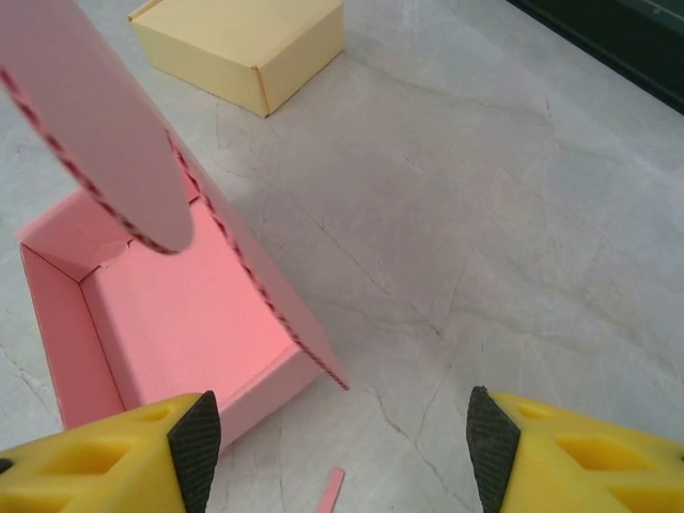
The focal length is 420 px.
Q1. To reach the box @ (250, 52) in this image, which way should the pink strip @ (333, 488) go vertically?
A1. Up

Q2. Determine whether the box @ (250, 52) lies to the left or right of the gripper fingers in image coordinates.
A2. Left

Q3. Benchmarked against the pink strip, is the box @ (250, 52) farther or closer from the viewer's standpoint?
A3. Farther

